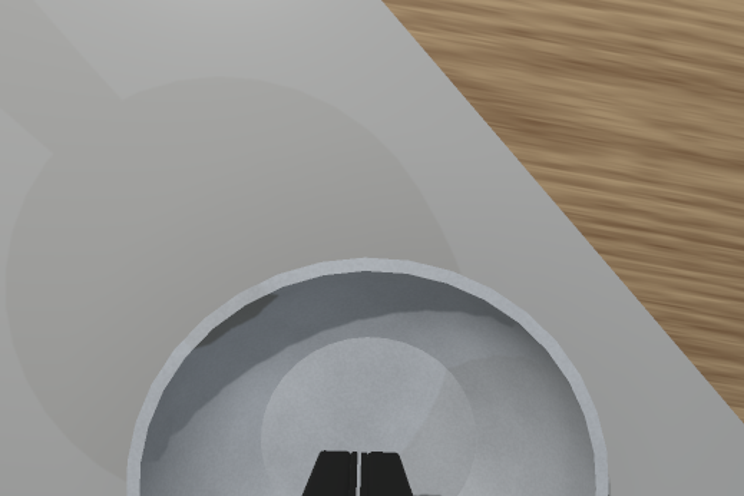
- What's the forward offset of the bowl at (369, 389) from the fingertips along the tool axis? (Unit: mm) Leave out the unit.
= 47
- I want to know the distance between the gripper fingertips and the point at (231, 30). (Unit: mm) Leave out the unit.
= 114
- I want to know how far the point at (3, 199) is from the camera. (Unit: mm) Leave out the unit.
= 191
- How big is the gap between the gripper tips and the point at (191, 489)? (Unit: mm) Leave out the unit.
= 57
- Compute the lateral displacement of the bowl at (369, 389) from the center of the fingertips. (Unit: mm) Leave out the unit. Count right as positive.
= 2
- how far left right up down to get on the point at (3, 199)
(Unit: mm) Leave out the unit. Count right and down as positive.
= (-94, -54)
